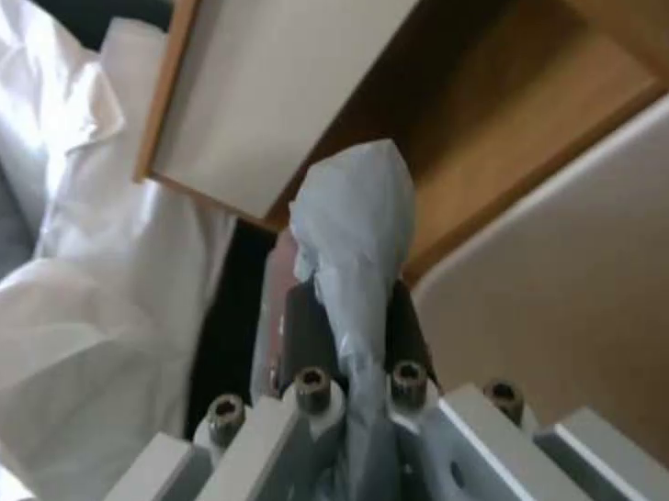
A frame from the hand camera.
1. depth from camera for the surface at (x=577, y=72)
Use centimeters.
Roughly 45.2 cm from the viewpoint.
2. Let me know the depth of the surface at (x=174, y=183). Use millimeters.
It's 513 mm away.
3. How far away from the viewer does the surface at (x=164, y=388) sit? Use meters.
About 0.481 m.
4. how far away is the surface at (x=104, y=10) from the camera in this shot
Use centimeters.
The surface at (x=104, y=10) sits about 68.5 cm away.
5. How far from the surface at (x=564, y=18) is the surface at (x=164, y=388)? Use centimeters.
That's roughly 52.0 cm.
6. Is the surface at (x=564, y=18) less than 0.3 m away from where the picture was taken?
no
